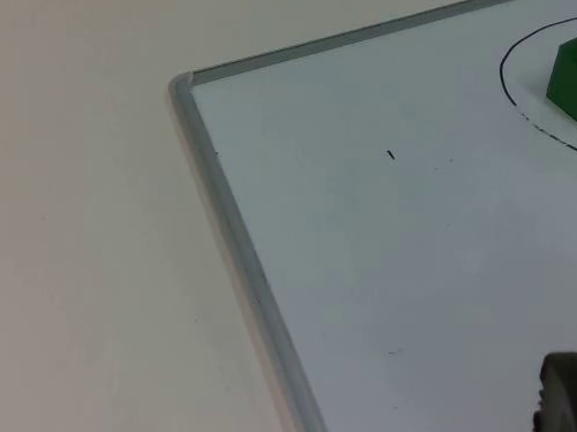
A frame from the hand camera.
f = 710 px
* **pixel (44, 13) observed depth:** 66.7 cm
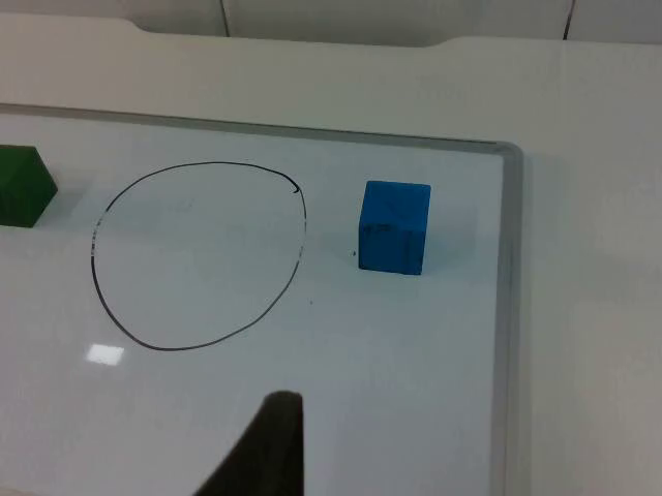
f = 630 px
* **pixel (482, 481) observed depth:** 37.3 cm
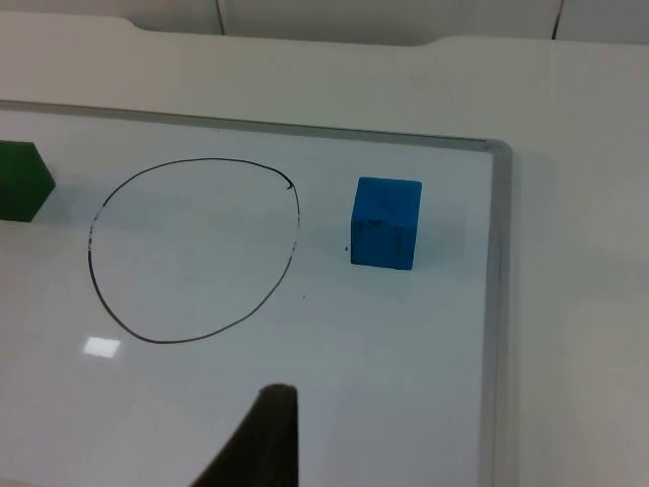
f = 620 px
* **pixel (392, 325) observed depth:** 44.5 cm
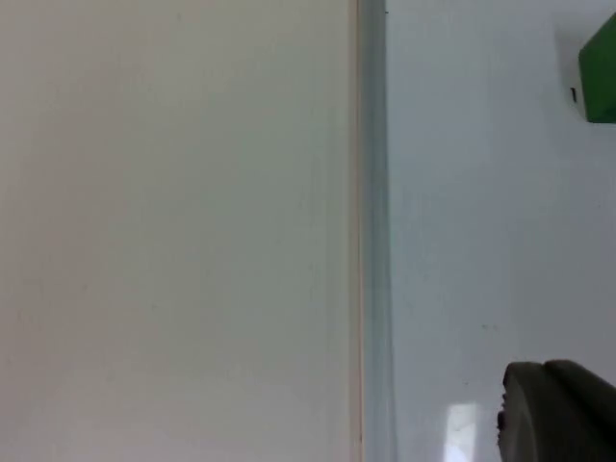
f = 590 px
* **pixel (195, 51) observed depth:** 36.1 cm
